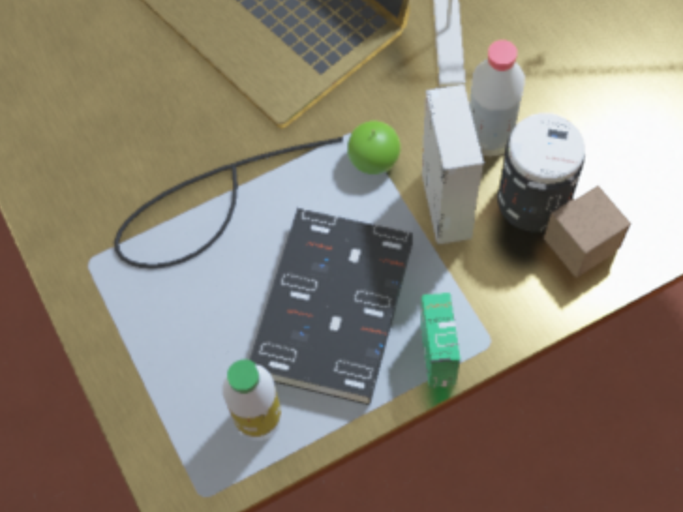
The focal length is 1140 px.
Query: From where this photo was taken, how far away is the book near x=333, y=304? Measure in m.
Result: About 1.22 meters
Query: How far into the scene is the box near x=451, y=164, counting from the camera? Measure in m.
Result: About 1.12 meters
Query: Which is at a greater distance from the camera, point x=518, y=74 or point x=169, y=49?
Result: Point x=169, y=49
